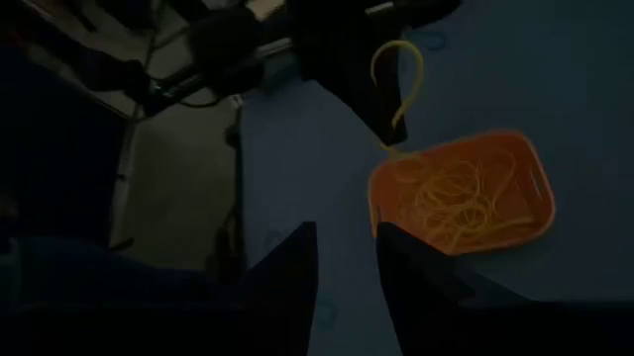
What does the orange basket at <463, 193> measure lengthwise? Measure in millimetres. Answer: It's 156 mm long.
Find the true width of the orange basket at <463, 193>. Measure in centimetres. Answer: I'd say 10.6 cm.
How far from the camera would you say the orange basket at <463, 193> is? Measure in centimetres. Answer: It's roughly 33.2 cm from the lens.
